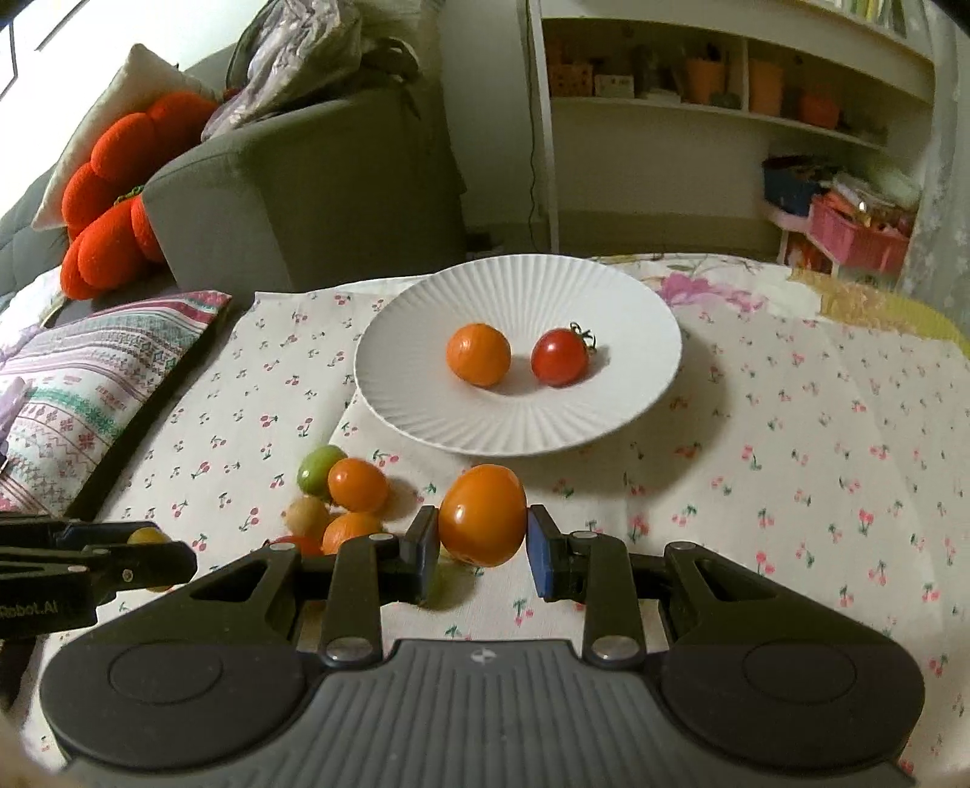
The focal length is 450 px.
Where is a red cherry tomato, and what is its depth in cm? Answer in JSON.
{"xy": [560, 357], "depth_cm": 27.7}
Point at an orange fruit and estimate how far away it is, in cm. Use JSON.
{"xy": [478, 354], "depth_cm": 28.1}
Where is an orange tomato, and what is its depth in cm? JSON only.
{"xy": [482, 514], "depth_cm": 13.5}
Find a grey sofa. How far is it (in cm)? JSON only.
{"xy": [303, 182], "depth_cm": 42.0}
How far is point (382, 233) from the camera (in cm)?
62.7
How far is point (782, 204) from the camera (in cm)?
93.5
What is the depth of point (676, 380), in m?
0.30
